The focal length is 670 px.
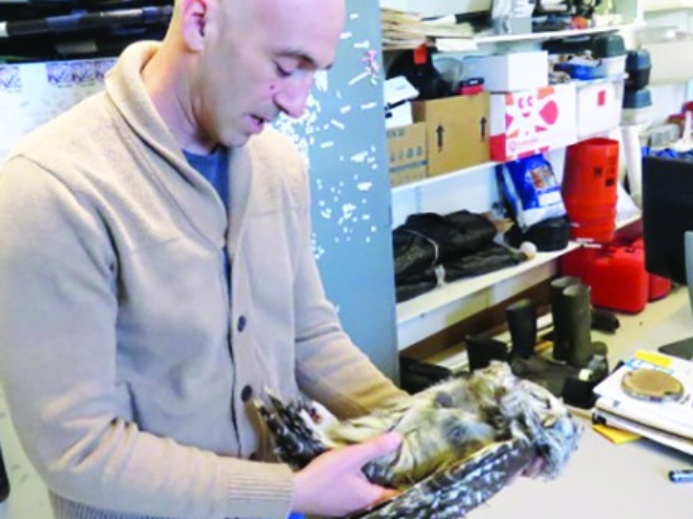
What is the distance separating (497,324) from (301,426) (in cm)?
287

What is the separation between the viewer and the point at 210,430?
0.94 m

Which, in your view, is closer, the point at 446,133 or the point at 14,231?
the point at 14,231

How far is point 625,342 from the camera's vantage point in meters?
3.03

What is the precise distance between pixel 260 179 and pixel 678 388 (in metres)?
1.02

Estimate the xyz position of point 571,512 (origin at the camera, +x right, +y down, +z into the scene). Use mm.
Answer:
(382, 430, 1188)

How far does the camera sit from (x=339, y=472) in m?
0.87

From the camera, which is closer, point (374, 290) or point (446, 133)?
point (374, 290)

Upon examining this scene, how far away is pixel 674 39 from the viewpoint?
13.8 ft

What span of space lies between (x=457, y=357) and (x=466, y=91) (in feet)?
4.22

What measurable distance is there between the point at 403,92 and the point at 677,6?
252 cm

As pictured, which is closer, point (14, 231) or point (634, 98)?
point (14, 231)

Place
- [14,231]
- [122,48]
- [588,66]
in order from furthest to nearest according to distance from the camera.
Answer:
[588,66] → [122,48] → [14,231]

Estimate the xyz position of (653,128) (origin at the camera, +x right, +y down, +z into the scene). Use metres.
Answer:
(1.94, -0.84, 4.36)

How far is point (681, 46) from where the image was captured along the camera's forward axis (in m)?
4.06

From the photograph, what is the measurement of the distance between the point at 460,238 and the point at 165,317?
2.32m

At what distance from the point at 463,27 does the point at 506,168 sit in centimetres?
85

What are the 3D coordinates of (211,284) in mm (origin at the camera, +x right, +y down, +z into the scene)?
(-181, 33, 886)

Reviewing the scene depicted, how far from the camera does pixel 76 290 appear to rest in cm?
74

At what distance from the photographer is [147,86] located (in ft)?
2.83

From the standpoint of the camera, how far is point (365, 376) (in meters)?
1.16

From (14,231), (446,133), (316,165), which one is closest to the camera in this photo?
(14,231)

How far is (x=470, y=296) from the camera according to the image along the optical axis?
3.53 m
